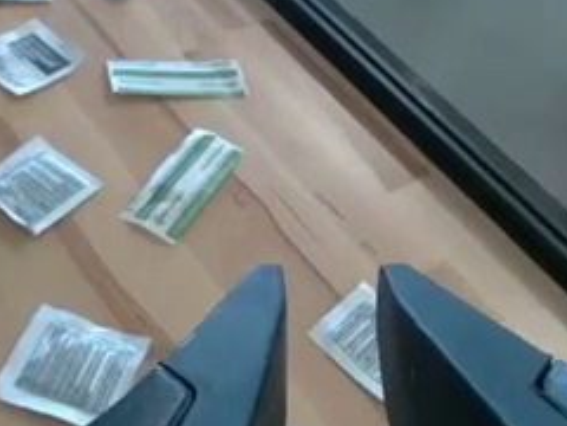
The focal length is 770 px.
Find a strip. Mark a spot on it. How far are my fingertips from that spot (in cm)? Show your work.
Where the fingertips would meet: pixel (350, 304), depth ~ 10.9 cm
Strip: pixel (180, 188), depth ~ 43.8 cm
Ahead = object depth - fingertip depth = 43.8 - 10.9 = 32.9 cm
Right of the fingertips ~ -6.4 cm
Down from the fingertips ~ -1.0 cm
Total distance = sqrt(ahead**2 + right**2 + down**2) = sqrt(32.9**2 + (-6.4)**2 + (-1.0)**2) = 33.5 cm
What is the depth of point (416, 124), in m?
0.52
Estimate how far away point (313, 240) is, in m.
0.44
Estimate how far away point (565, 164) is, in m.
2.01
